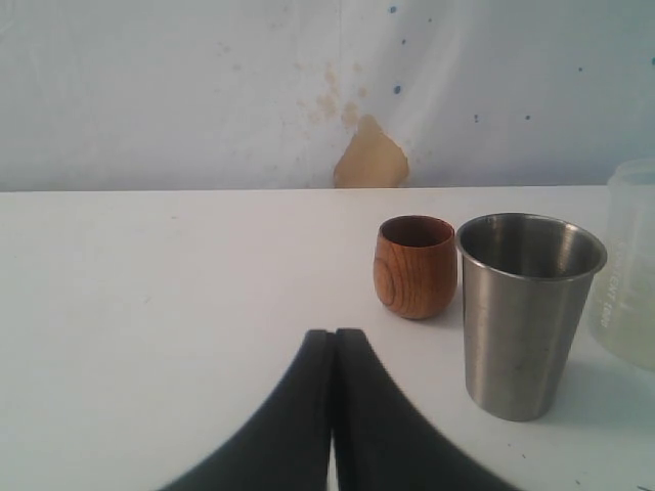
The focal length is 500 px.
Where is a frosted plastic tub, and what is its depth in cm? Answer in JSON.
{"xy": [635, 266], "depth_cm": 36.3}
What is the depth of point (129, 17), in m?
0.662
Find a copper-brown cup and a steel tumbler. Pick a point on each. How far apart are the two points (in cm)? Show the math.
Copper-brown cup: pixel (413, 266), depth ≈ 40.6 cm
Steel tumbler: pixel (527, 306), depth ≈ 29.4 cm
Difference across the image ≈ 4.8 cm
Depth difference = 40.6 - 29.4 = 11.2 cm
Total distance = sqrt(difference across the image^2 + depth difference^2) = sqrt(4.8^2 + 11.2^2) = 12.2 cm
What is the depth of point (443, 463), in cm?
6.6
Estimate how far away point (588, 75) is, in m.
0.671
